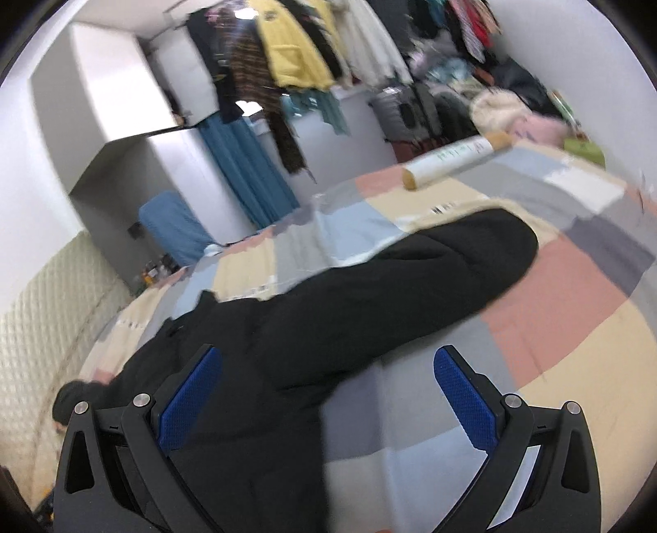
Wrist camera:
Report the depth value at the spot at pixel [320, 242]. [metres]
Approximately 0.580 metres.
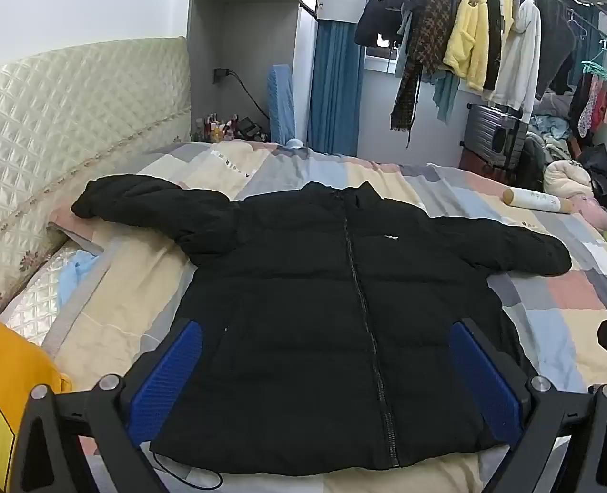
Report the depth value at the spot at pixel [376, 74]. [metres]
Approximately 2.019 metres.
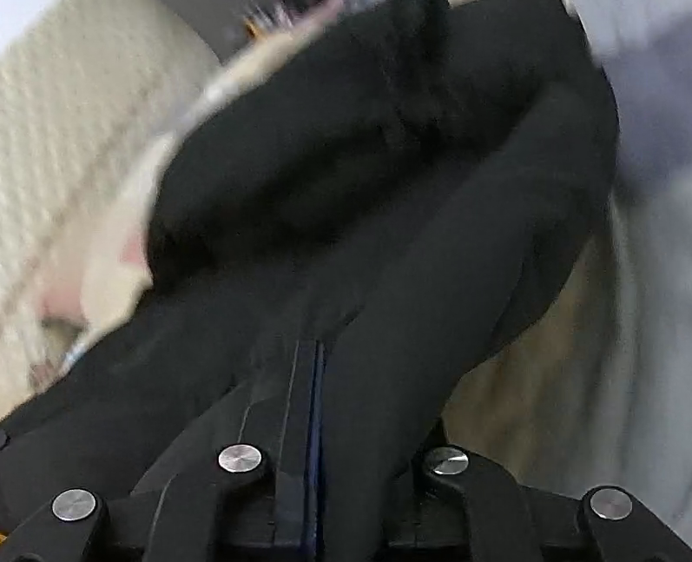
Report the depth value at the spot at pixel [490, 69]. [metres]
Approximately 0.347 metres.
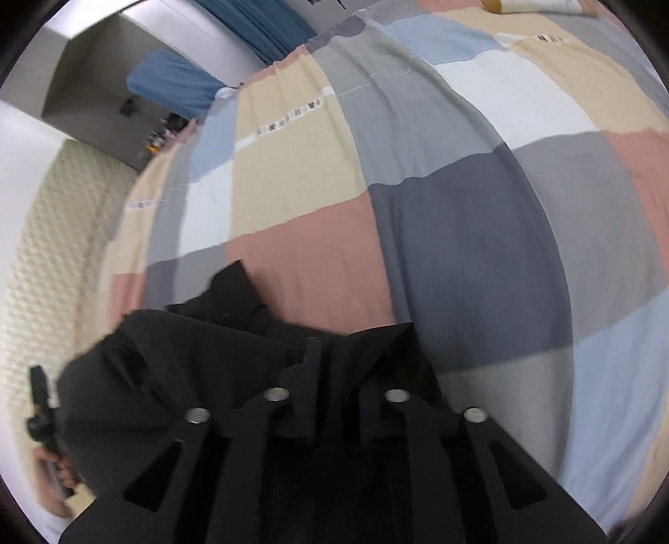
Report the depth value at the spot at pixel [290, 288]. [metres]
Approximately 0.288 metres.
